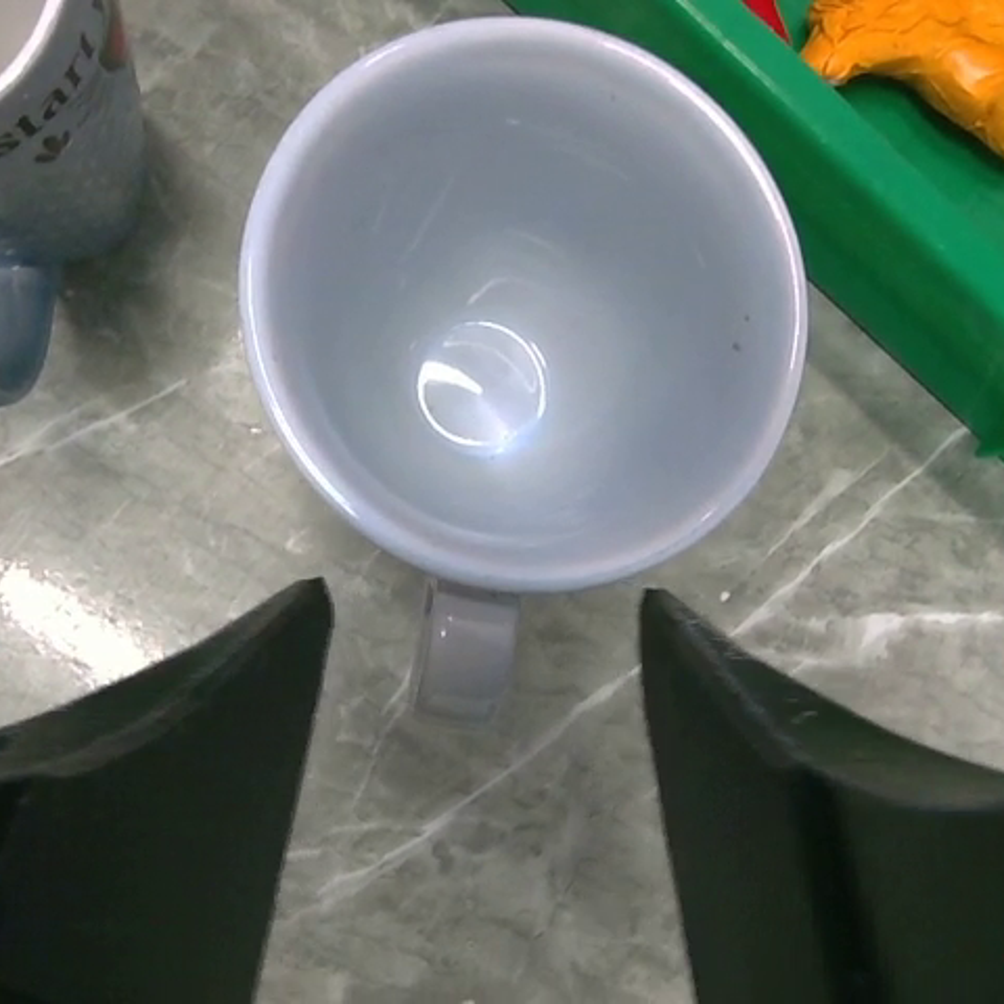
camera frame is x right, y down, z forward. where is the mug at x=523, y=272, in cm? (0.2, -5.0, 17.4)
